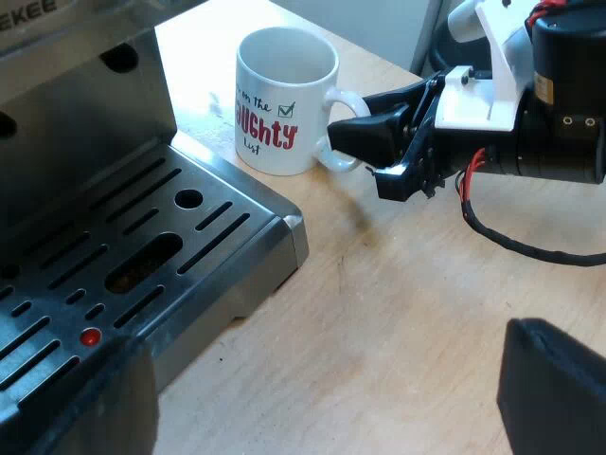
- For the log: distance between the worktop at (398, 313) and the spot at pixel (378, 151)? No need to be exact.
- 118 millimetres
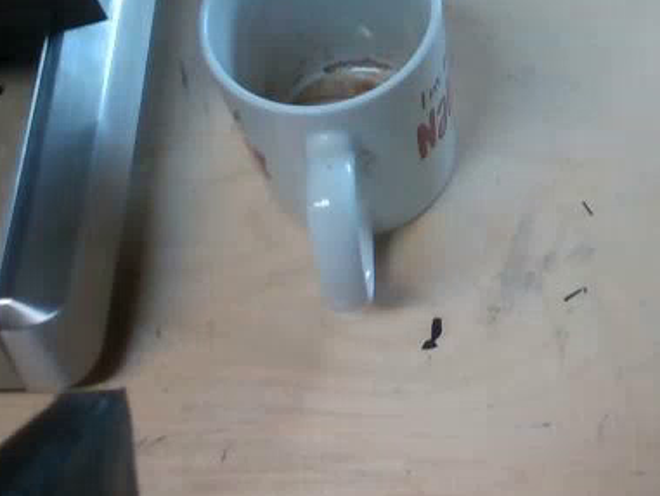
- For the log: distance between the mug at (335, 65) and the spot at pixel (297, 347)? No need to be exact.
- 116 millimetres
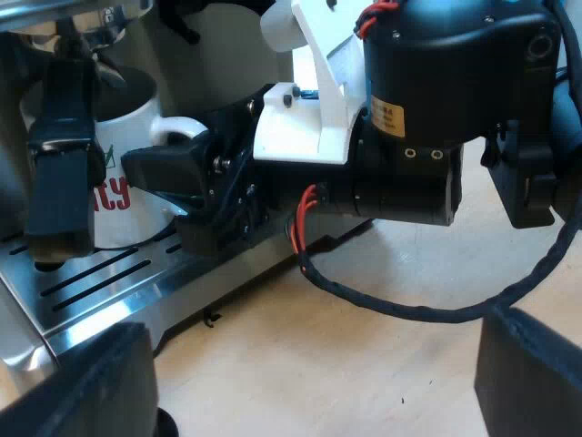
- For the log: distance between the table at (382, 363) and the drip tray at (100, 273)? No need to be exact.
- 198 millimetres
